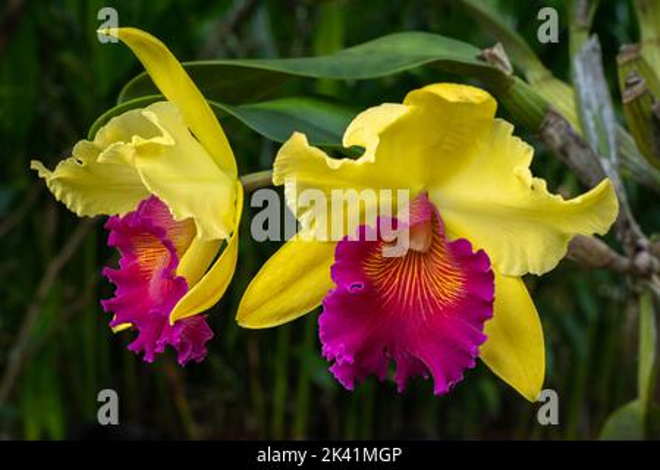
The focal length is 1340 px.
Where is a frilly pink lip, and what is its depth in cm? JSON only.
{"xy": [407, 306], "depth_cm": 57.3}
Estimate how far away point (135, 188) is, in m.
0.61
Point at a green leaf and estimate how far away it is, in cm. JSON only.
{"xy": [330, 66], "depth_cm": 62.7}
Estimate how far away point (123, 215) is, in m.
0.61
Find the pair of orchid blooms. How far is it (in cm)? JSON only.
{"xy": [345, 275], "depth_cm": 55.9}
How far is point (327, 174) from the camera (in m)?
0.54
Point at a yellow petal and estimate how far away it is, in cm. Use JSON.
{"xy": [515, 206], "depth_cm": 55.6}
